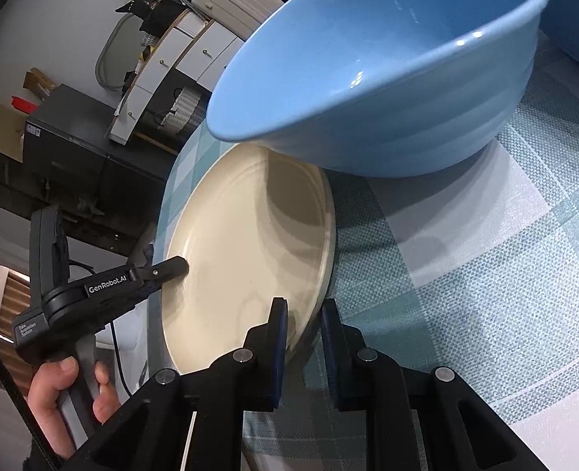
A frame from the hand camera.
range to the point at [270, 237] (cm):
17.3
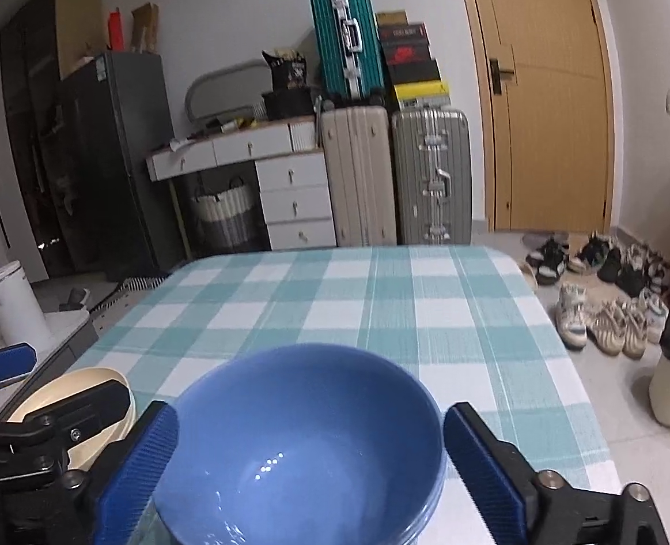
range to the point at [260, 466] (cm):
22.5
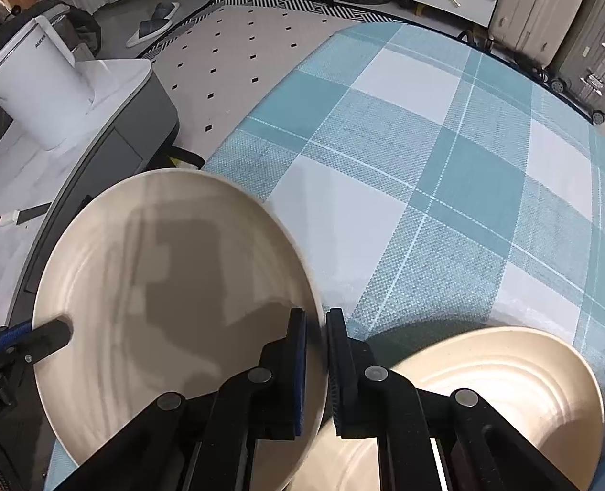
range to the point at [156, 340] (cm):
14.4
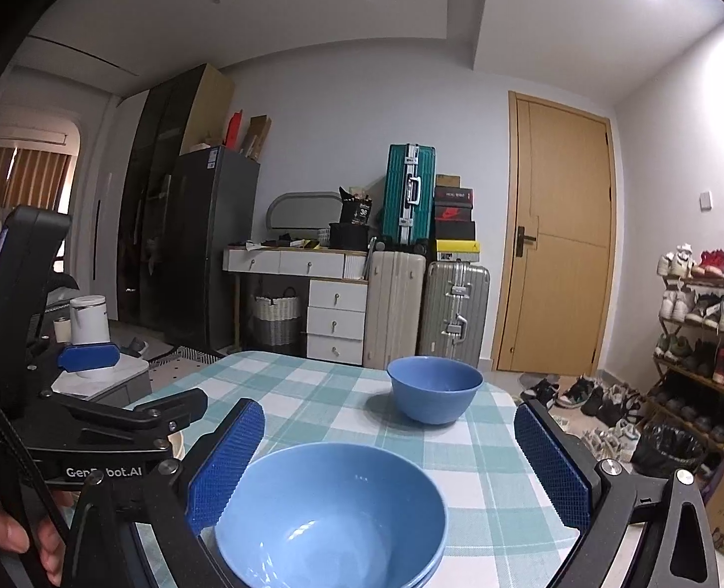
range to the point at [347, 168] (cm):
212.2
